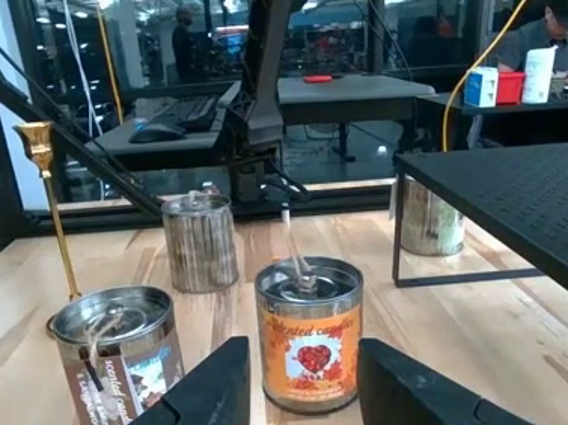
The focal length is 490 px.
Prompt: Am I to the right of the gold candle stick holder near 33,133, meaning I should slide left? Answer yes or no.
Response: yes

Prompt: How far would my fingertips travel in a straight line to get to the silver tin near 198,216 (cm)?
Response: about 42 cm

Prompt: how far up or down should you move the gripper, in its own frame, to line up on the gold candle stick holder near 33,133 (cm)?
Response: up: 2 cm

Prompt: What is the current distance between the fingertips and the orange can near 311,303 (cm)?
Response: about 20 cm

Prompt: How much reach is still needed along the approach axis to get level with the gold candle stick holder near 33,133 (cm)?
Response: about 32 cm

